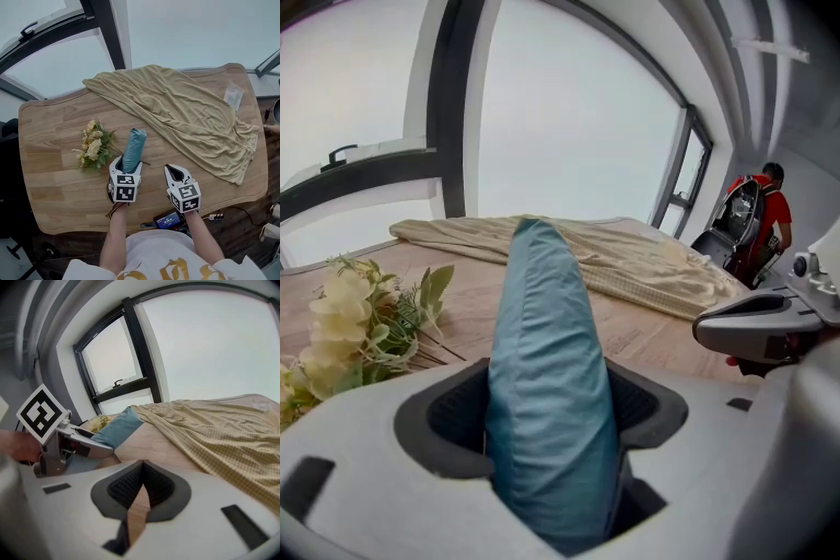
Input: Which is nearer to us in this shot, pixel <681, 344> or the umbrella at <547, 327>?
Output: the umbrella at <547, 327>
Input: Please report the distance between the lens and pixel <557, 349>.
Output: 0.085 metres
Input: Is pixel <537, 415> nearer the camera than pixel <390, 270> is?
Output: yes
